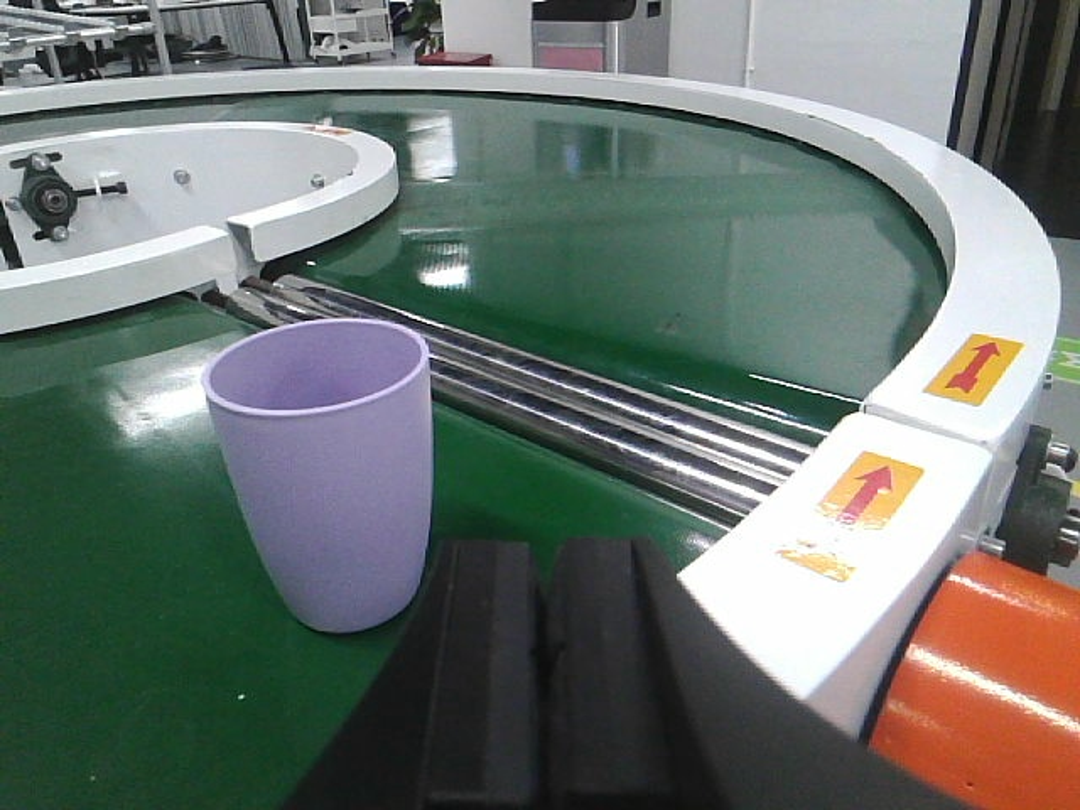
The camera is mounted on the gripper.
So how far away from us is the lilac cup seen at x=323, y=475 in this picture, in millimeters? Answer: around 270mm
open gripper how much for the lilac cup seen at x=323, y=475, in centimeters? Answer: around 6.7cm
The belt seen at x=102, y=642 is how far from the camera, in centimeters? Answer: around 31.6cm
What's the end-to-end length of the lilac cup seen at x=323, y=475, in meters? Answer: around 0.119m
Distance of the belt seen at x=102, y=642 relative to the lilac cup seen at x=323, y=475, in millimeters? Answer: around 125mm
